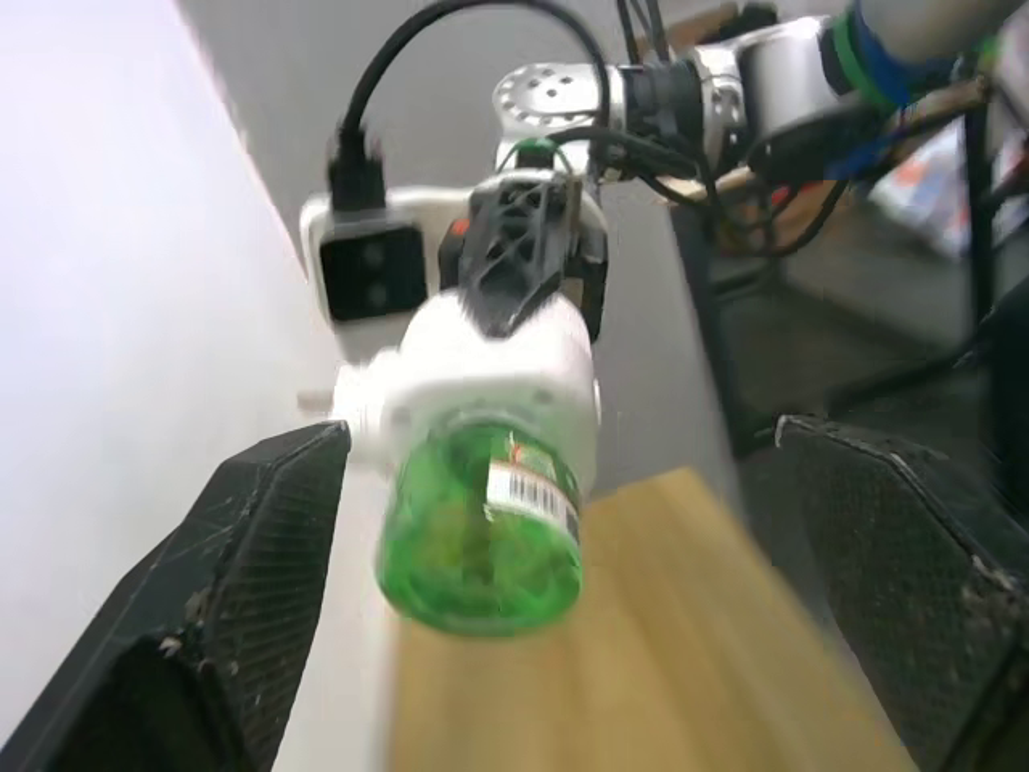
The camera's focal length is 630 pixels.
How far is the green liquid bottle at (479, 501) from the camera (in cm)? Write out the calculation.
Real size ≈ 4.3 cm
Edges: (479, 423), (479, 634)
Size in pixels = 634 − 423 = 211 px
Distance = focal length × real size ÷ size in pixels = 630 × 4.3 ÷ 211 = 12.8 cm
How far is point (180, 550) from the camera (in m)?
0.065
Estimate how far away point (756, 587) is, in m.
0.443
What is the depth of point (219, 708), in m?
0.060
